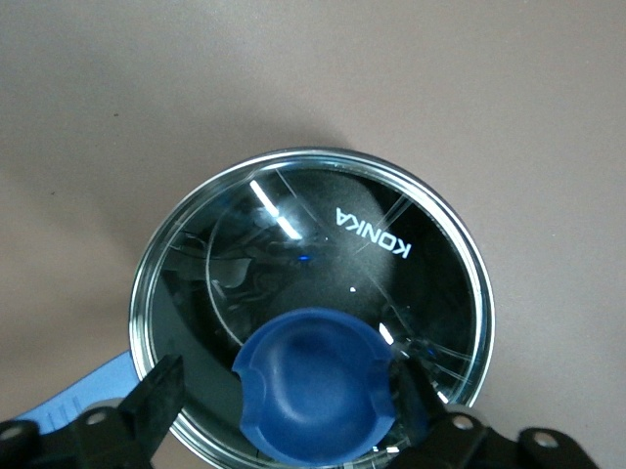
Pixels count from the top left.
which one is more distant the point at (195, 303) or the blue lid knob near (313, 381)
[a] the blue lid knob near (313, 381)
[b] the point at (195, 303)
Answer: b
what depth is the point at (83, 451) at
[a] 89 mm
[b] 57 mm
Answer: a
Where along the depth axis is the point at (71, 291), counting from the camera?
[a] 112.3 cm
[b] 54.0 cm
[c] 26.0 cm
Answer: c
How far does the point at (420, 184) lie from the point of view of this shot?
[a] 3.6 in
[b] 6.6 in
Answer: b
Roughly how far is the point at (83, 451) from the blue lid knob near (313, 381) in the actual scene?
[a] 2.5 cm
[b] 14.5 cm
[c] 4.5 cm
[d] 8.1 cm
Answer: d
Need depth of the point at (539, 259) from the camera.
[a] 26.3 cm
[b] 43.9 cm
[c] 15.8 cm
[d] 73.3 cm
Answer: a
